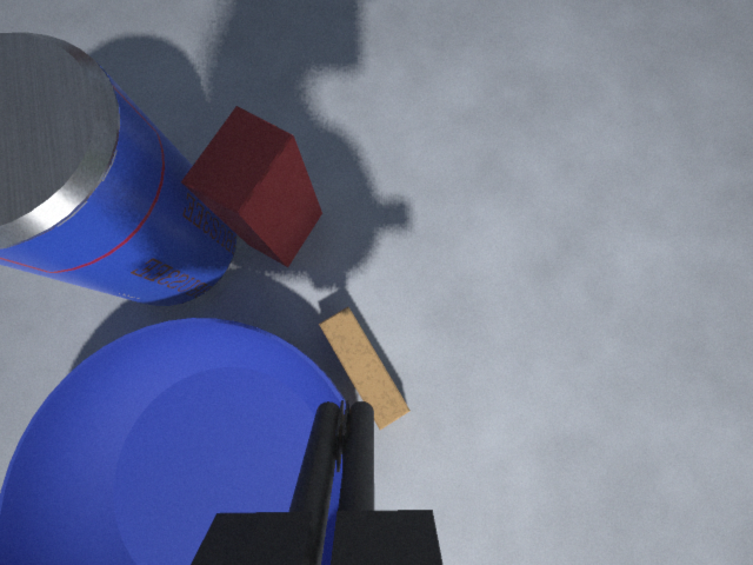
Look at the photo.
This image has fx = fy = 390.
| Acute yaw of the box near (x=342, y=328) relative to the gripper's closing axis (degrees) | 60 |
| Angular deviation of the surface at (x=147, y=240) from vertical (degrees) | 0 |
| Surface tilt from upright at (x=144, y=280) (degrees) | 0 |
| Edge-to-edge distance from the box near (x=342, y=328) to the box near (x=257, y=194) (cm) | 4 |
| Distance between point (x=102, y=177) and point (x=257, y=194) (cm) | 5 |
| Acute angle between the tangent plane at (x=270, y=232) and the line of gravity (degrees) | 0 |
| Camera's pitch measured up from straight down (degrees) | 12 |
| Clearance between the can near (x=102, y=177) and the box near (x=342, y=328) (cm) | 6 |
